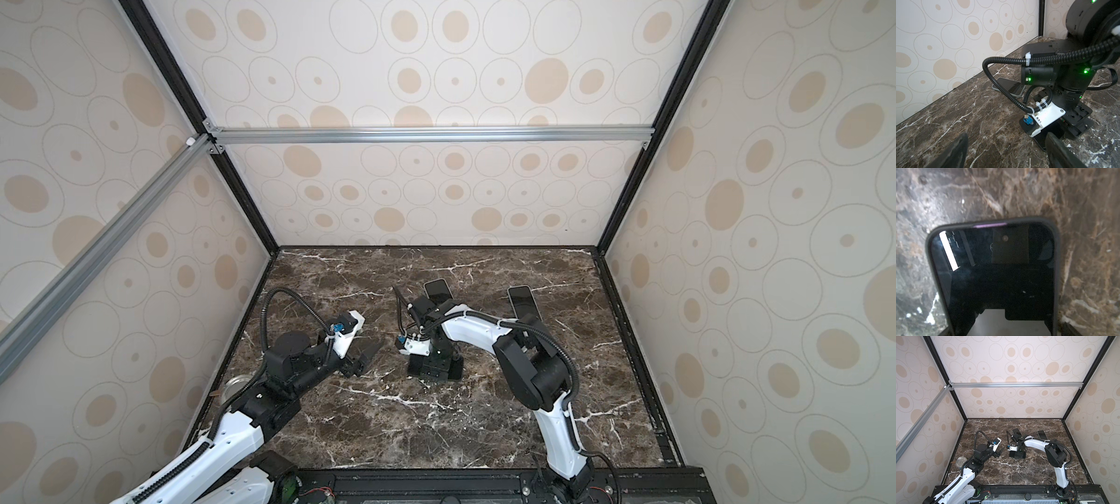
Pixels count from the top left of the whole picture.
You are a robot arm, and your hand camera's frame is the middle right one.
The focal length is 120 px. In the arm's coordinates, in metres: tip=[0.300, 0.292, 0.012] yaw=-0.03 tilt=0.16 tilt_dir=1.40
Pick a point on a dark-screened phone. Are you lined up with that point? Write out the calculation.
Dark-screened phone: at (1000, 276)
Going straight down, the gripper lands at: (1008, 330)
Error right in the picture: about -0.005 m
Error up in the picture: about 0.043 m
Picture right, in the arm's axes = (cos(yaw), sin(yaw)) = (cos(-0.03), sin(-0.03)) = (1.000, -0.030)
Picture up, in the arm's axes = (-sin(yaw), cos(yaw)) = (0.030, 1.000)
Move = error right * picture right + error up * picture up = -0.005 * (1.000, -0.030) + 0.043 * (0.030, 1.000) = (-0.004, 0.043) m
Target = tip + move = (0.300, 0.292) + (-0.004, 0.043) = (0.296, 0.335) m
Distance to move = sqrt((-0.004)^2 + 0.043^2) = 0.043 m
Lined up (within 0.02 m)? 0.043 >= 0.02, so no
